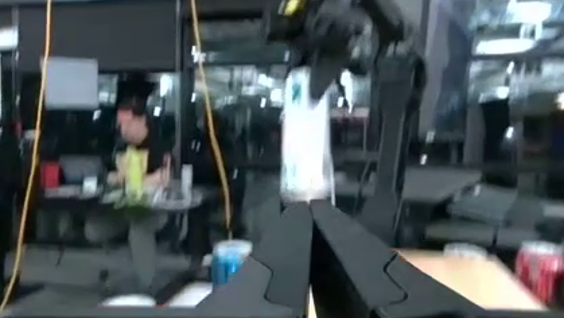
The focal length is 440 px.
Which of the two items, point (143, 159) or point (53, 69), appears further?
point (53, 69)

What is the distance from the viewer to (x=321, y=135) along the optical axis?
0.52 meters

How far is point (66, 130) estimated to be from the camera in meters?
3.54

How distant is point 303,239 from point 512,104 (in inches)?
142.96

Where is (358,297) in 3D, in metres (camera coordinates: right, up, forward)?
(0.011, -0.020, 0.064)

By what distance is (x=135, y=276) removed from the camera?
10.391 feet

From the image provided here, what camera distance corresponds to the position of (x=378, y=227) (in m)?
0.74

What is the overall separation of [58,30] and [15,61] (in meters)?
0.48

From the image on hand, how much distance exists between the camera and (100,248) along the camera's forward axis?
380.8 centimetres

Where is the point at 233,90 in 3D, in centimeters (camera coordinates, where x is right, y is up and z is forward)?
(-40.4, 56.4, 357.7)

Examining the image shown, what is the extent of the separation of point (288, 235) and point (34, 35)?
4.36 m

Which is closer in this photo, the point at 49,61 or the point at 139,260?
the point at 139,260

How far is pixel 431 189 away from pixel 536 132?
8.390 ft

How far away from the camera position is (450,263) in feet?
1.55

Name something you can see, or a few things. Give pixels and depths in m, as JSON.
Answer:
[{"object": "person", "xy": [132, 158], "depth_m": 2.493}]

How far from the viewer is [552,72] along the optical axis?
10.437ft

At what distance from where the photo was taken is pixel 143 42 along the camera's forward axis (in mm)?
3598

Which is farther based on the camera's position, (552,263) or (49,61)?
(49,61)
